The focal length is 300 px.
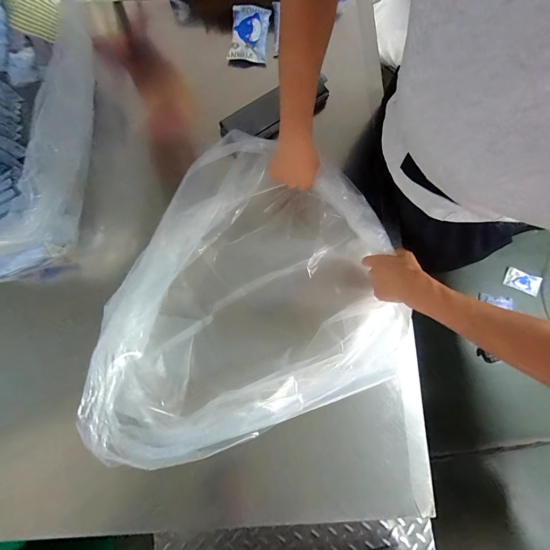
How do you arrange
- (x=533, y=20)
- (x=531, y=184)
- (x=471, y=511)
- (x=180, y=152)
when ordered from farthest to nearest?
(x=471, y=511) → (x=180, y=152) → (x=531, y=184) → (x=533, y=20)

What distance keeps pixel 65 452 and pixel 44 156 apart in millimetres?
607

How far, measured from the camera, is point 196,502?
1.834 ft

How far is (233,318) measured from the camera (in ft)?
1.92

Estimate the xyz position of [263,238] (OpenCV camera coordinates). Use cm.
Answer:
(-2.4, -7.4, 59.4)

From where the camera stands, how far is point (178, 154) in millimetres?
1088

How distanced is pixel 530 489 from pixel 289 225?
161.6 centimetres

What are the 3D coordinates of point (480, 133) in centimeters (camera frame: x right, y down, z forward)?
(14.3, -10.0, 21.2)

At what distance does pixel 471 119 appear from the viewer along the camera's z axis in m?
0.21

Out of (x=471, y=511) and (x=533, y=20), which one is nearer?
(x=533, y=20)

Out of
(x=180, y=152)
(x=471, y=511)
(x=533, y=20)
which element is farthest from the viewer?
(x=471, y=511)

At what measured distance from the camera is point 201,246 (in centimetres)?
55.8

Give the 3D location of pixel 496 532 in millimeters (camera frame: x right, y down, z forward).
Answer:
(900, 1044, 1317)

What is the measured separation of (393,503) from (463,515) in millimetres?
1112

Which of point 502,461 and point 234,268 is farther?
point 502,461

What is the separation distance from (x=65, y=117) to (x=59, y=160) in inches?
3.01

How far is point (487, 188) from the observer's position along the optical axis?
9.89 inches

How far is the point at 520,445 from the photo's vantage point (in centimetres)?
130.8

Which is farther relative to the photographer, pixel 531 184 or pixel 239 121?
pixel 239 121

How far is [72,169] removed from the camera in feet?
1.69

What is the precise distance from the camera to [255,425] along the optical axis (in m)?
0.49

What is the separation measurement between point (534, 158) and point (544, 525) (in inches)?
73.10

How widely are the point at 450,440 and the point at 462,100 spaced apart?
5.189 ft
